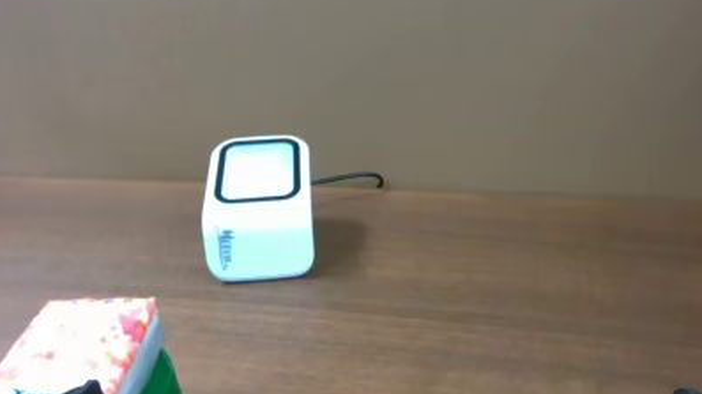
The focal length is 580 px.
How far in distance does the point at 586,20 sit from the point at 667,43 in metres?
0.08

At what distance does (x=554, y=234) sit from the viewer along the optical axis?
527 mm

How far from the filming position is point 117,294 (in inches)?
19.04

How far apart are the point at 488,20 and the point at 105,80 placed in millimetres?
430

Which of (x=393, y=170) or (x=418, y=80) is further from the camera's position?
(x=393, y=170)

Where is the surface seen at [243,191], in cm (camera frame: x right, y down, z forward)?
(-9.0, -0.4, 49.0)

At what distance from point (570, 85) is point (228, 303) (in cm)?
38.1

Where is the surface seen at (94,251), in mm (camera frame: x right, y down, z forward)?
(-241, 52, 555)

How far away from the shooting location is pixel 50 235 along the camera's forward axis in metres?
0.59

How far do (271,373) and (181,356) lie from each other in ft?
0.23

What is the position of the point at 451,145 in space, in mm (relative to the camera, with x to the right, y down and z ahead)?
(109, -55, 610)

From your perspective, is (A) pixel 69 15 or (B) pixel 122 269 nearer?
(B) pixel 122 269

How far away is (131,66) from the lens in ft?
2.14

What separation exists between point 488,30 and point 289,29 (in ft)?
0.66

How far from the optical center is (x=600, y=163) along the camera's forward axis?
1.910 ft

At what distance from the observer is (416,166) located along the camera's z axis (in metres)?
0.63

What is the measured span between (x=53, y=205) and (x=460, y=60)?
0.47 metres

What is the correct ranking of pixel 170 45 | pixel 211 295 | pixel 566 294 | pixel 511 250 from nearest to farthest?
pixel 566 294 < pixel 211 295 < pixel 511 250 < pixel 170 45

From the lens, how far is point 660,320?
0.40m

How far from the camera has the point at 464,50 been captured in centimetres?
56.5

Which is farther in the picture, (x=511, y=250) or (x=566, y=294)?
(x=511, y=250)

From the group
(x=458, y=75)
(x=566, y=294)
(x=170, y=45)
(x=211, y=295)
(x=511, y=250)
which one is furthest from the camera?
(x=170, y=45)

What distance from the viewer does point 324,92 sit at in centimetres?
61.7
